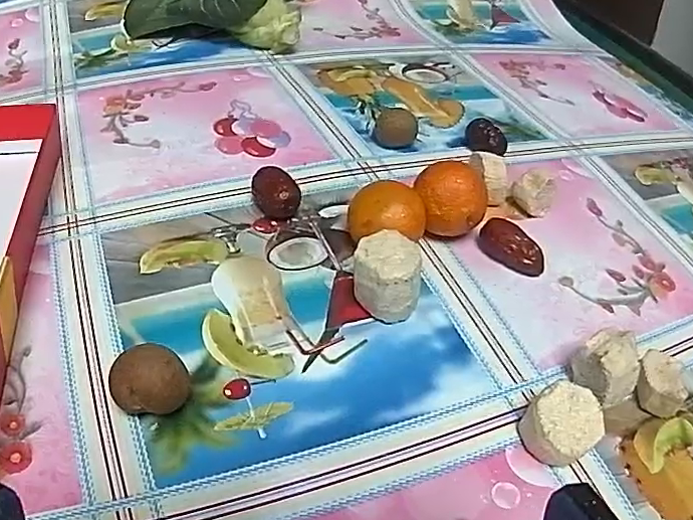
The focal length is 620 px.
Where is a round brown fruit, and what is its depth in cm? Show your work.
Location: (150, 381)
Endpoints: (107, 379), (190, 379)
Size in the image = 190 - 107 = 83 px
Actual size ≈ 2.5 cm
Depth = focal length × actual size / size in the image = 620 × 2.5 / 83 = 18.7 cm
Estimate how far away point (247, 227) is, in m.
0.255
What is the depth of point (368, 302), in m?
0.218
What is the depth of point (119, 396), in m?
0.179
